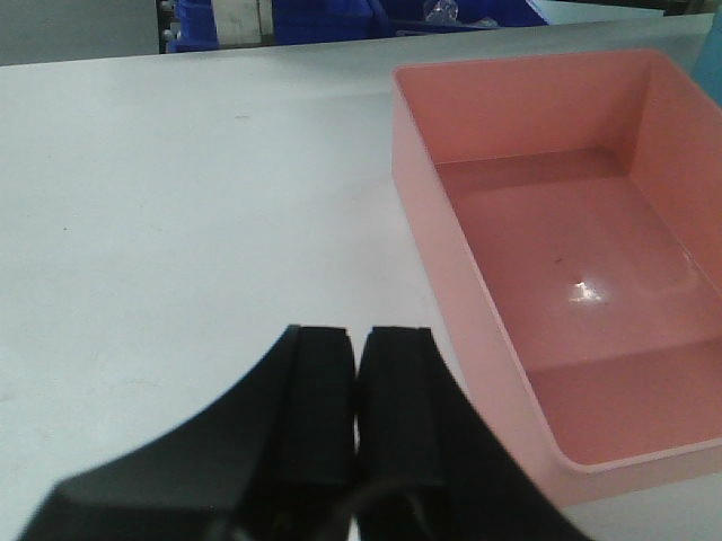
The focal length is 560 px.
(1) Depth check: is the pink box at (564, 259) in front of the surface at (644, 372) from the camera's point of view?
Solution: no
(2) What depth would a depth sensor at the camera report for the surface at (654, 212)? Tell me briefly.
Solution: It's 47.1 centimeters away.
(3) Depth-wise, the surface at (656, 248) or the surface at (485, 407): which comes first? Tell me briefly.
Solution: The nearer one is the surface at (485, 407).
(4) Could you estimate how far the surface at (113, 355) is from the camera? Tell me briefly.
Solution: Somewhere near 38.1 centimeters.
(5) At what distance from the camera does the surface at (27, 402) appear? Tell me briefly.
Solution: Its depth is about 35.7 centimeters.
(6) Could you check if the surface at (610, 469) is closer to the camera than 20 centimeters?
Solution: no
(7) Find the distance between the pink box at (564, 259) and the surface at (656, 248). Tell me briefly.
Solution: Somewhere around 7.6 centimeters.
